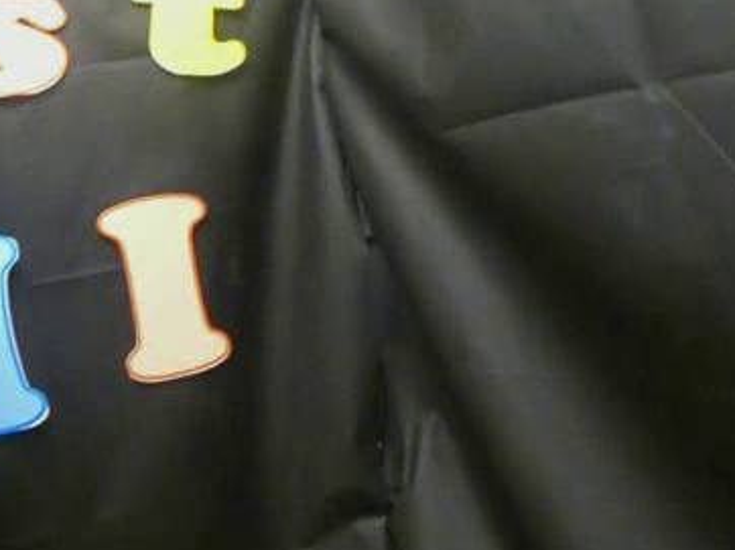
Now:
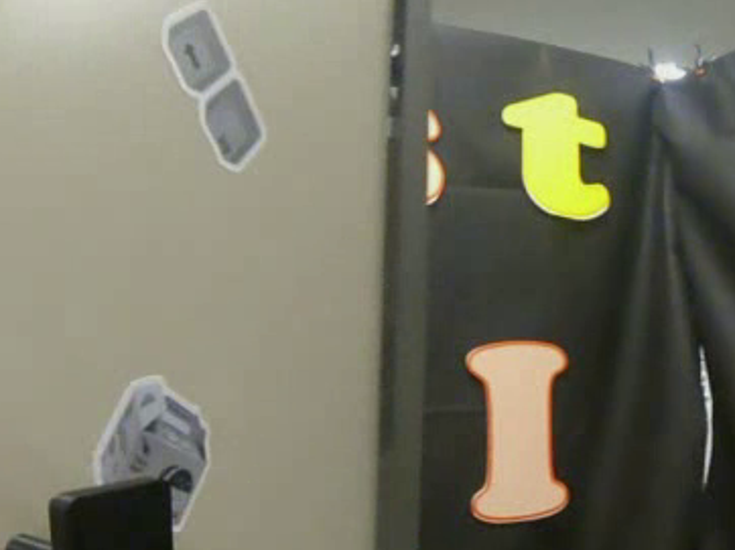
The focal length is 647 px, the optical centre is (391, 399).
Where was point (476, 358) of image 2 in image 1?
[106, 219]
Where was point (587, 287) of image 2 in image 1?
[231, 137]
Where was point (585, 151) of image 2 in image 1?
[221, 13]
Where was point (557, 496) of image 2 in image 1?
[217, 345]
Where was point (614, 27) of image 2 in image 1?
out of view
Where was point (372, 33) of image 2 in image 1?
out of view
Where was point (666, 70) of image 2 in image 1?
out of view
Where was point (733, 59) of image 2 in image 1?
out of view
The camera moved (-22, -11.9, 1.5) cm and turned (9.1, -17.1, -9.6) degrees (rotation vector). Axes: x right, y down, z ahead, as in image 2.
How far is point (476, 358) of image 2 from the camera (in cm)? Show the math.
Same point in image 1: (106, 219)
Lens distortion: too large to triangulate
Depth ≈ 93.6 cm
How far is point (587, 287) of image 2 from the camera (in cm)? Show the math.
Same point in image 1: (231, 137)
Lens distortion: too large to triangulate
Depth ≈ 100.1 cm
